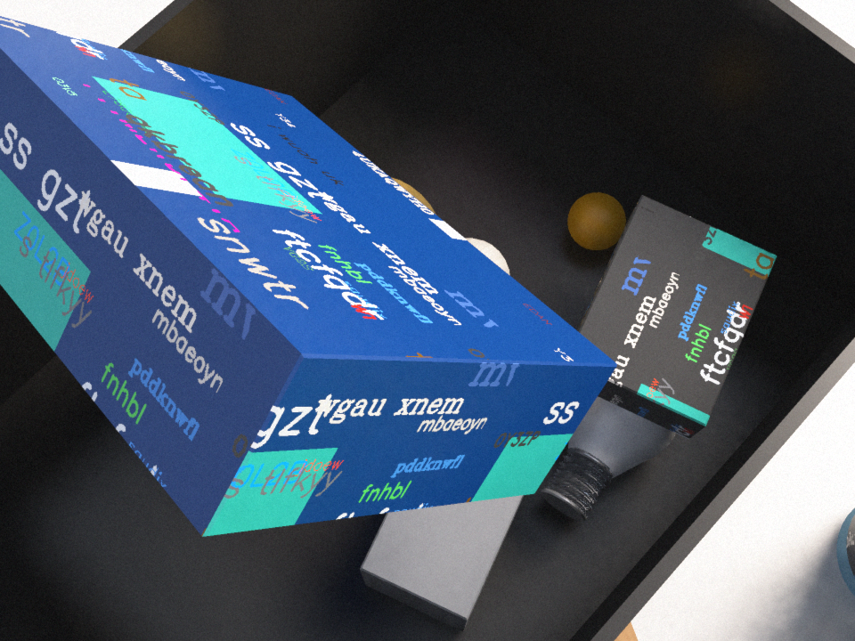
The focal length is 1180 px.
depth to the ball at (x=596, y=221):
609mm
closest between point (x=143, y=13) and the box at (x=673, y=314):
the box at (x=673, y=314)
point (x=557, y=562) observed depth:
580mm
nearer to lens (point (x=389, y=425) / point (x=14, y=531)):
point (x=389, y=425)
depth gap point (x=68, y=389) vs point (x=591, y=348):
194mm
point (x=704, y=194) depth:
646mm
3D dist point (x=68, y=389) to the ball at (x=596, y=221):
285mm
